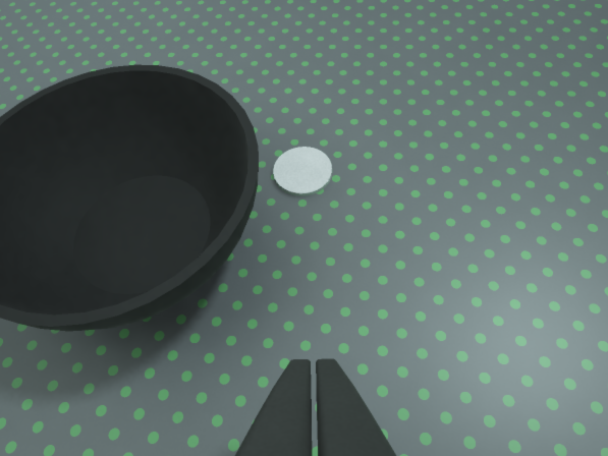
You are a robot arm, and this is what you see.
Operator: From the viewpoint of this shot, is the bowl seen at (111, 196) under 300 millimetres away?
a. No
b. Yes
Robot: b
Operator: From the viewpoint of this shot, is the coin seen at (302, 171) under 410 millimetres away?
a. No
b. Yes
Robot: b
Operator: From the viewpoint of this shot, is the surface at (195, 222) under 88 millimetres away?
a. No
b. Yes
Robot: a
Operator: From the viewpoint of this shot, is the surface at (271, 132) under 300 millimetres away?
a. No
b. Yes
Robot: b
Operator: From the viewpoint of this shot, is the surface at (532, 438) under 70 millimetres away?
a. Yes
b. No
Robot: b
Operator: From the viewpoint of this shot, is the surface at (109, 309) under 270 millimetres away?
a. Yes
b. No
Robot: a
